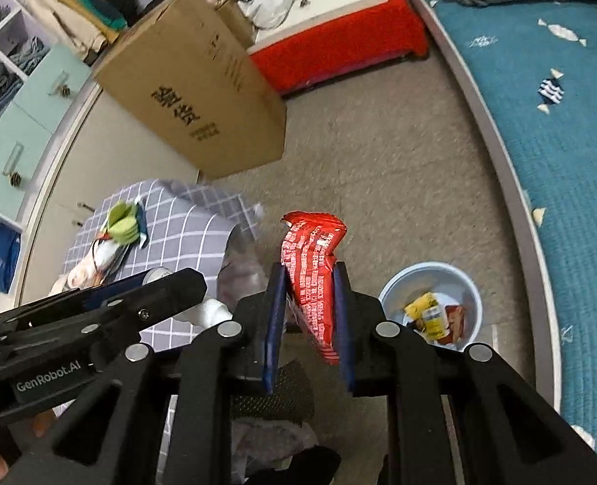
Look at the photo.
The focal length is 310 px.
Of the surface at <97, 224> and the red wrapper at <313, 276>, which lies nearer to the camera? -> the red wrapper at <313, 276>
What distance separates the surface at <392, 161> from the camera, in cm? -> around 108.1 cm
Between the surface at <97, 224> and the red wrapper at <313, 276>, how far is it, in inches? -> around 24.4 in
